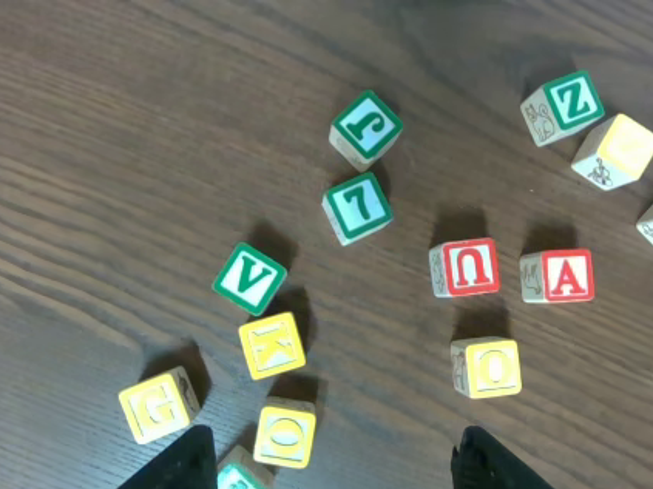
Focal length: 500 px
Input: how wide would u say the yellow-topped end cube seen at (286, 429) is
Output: 2.9 centimetres
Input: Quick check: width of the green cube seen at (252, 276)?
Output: 3.1 centimetres
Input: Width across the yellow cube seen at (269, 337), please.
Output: 3.0 centimetres
